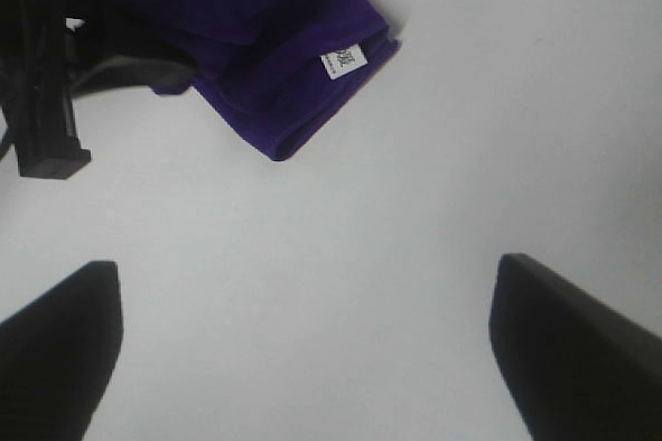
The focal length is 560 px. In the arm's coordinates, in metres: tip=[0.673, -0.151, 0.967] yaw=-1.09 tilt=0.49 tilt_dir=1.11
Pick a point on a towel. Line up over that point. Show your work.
Towel: at (248, 15)
Where the gripper would land: (405, 217)
Offset right in the image ≈ -0.082 m
Offset up in the image ≈ 0.113 m
Image right, in the arm's axes = (cos(yaw), sin(yaw)) = (cos(-1.09), sin(-1.09)) = (0.462, -0.887)
Image up, in the arm's axes = (-sin(yaw), cos(yaw)) = (0.887, 0.462)
Move = offset right × image right + offset up × image up = -0.082 × (0.462, -0.887) + 0.113 × (0.887, 0.462) = (0.062, 0.125) m
Goal = tip + move = (0.673, -0.151) + (0.062, 0.125) = (0.735, -0.026) m
Distance to move = √(0.062² + 0.125²) = 0.140 m
Lined up before moving (within 0.02 m)? 0.140 ≥ 0.02, so no
